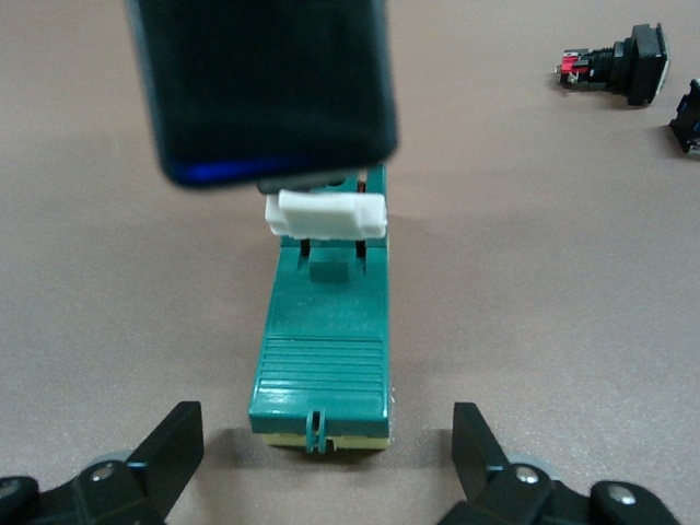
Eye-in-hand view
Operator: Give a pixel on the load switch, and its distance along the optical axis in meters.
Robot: x=323, y=350, 0.14 metres
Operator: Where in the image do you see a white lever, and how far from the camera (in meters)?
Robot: x=326, y=213, 0.13 metres
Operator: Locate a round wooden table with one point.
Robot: round wooden table not found
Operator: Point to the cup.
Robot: not visible
